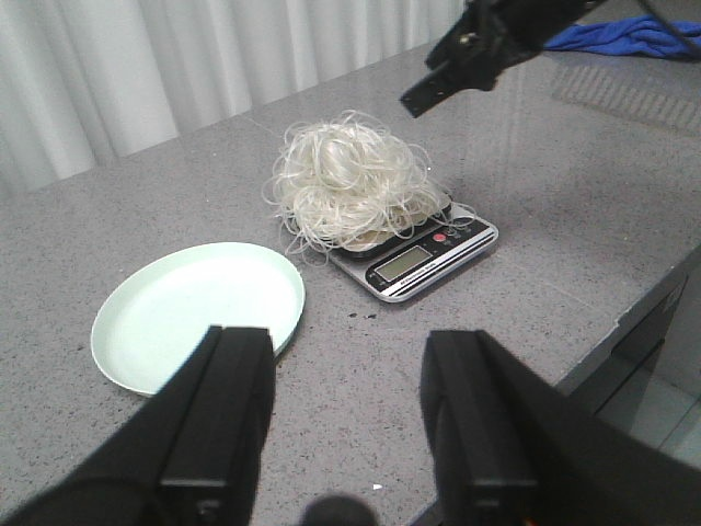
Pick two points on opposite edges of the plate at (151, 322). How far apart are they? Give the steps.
Physical size ~ 18.1 cm
Opposite edges: (91, 346), (300, 279)
Size in the image = sqrt((300 - 91)**2 + (346 - 279)**2) = 219 px
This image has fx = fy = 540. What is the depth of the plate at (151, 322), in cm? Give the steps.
Depth = focal length * physical size / size in the image = 540 * 18.1 / 219 = 44.6 cm
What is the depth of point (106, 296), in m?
0.527
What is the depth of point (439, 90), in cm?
40.2
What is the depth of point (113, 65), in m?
0.721
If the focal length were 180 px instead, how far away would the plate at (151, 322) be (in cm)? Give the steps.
Depth = focal length * physical size / size in the image = 180 * 18.1 / 219 = 14.9 cm
